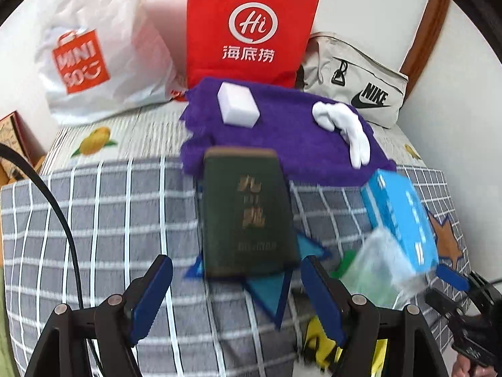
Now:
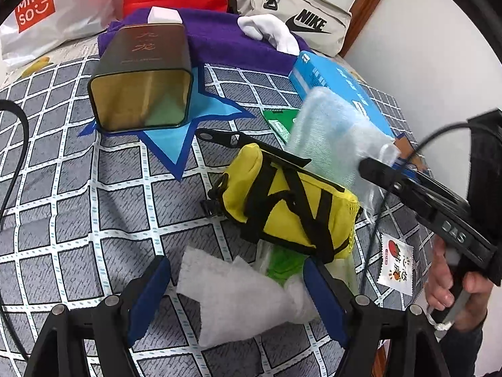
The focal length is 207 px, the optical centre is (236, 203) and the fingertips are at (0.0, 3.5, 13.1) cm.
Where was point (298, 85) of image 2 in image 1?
[369, 203]
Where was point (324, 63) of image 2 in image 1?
[395, 185]
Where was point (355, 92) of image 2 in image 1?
[418, 227]
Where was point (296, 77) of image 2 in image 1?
[368, 195]
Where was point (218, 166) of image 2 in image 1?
[305, 314]
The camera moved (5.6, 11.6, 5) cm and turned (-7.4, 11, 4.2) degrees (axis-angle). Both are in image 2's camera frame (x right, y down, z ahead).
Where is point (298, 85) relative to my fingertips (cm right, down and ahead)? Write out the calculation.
Same point in image 1: (369, 203)
Lens distortion: too large to triangulate
Depth: about 24.7 cm
Right of the camera: about 8.7 cm
Down from the camera: about -16.6 cm
From the fingertips = (right, down, depth) - fingertips = (8.7, -16.6, 24.7) - (0.0, 3.5, 13.1) = (8.7, -20.1, 11.6) cm
Is that point where the fingertips would close? no
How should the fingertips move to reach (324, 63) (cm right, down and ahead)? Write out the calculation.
Same point in image 1: (395, 185)
Lens distortion: too large to triangulate
Depth: about 21.3 cm
Right of the camera: about 11.9 cm
Down from the camera: about -19.1 cm
From the fingertips = (right, down, depth) - fingertips = (11.9, -19.1, 21.3) - (0.0, 3.5, 13.1) = (11.9, -22.6, 8.2) cm
Is that point where the fingertips would close? no
